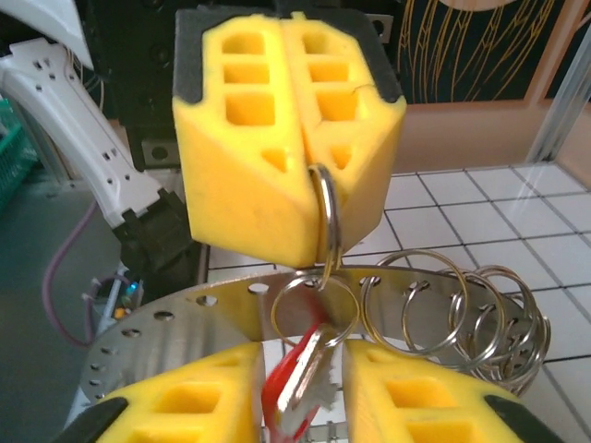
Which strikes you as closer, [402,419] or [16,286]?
[402,419]

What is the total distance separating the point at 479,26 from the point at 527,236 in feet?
1.23

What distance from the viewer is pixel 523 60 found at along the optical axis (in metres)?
0.68

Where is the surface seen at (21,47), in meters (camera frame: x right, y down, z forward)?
(-0.262, -0.170, 0.346)

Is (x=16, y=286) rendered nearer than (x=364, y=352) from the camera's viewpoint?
No

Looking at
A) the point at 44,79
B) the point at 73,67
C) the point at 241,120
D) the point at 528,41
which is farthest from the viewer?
the point at 528,41

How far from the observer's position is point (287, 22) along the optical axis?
0.311 feet

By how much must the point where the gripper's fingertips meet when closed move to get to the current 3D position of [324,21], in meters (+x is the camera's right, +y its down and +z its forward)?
(0.006, -0.090, 0.005)

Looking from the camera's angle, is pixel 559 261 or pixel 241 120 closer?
pixel 241 120

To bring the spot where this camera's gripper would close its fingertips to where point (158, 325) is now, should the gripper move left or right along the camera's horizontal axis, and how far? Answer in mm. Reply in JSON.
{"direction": "left", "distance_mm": 38}

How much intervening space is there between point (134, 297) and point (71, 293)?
0.10 metres

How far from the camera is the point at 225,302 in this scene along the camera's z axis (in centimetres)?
9.0

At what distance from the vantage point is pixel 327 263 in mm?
70

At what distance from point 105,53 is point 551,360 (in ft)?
1.73

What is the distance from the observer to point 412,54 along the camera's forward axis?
0.65 meters

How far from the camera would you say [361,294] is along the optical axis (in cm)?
8.6

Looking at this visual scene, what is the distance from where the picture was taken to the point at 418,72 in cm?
67.4

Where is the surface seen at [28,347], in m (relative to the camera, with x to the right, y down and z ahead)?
(-0.331, 0.151, 0.447)

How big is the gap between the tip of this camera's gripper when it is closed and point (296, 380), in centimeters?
1.0

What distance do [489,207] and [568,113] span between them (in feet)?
1.00

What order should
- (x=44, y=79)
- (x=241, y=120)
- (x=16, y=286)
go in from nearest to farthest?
(x=241, y=120) → (x=44, y=79) → (x=16, y=286)

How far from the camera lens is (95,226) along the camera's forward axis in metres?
0.61

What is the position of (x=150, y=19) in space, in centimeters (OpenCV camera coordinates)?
(-4.3, -6.1, 10.7)

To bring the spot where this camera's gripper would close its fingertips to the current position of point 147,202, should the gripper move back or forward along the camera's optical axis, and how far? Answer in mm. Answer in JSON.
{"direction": "forward", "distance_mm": 317}

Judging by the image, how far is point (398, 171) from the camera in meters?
0.80

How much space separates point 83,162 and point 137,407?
1.261ft

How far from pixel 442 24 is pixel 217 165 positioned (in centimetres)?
70.1
